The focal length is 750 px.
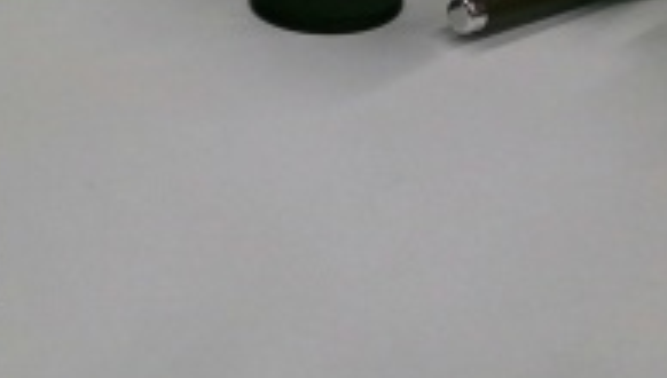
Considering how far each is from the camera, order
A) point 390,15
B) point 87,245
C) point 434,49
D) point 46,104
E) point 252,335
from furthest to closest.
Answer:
point 390,15, point 434,49, point 46,104, point 87,245, point 252,335

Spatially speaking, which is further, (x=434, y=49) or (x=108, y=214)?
(x=434, y=49)

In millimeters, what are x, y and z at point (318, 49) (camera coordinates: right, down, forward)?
(-8, -68, 361)

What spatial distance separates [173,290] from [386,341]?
67 millimetres

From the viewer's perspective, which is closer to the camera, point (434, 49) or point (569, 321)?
point (569, 321)

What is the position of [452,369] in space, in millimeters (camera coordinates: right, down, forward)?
(33, 50, 212)

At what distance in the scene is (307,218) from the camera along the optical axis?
0.856ft

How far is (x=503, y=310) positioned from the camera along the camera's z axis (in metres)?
0.230

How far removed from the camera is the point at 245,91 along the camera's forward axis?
12.87 inches

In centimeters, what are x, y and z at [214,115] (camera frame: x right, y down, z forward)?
(-5.0, -3.1, 31.1)

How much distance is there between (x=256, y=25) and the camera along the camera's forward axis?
0.379 metres

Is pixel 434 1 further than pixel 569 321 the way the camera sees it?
Yes

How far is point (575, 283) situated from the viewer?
0.241m

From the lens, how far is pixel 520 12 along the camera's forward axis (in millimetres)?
377

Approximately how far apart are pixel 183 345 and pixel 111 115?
0.131m

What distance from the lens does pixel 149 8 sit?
0.393 metres

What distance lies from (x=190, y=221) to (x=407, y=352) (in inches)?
3.47

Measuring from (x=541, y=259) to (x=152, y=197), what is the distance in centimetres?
13.5

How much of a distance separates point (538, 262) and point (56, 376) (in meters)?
0.152

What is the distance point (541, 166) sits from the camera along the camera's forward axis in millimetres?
290

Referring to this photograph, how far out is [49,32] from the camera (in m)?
0.367

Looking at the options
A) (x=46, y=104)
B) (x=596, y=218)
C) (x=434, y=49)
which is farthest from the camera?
(x=434, y=49)

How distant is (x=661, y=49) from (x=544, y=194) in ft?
0.479
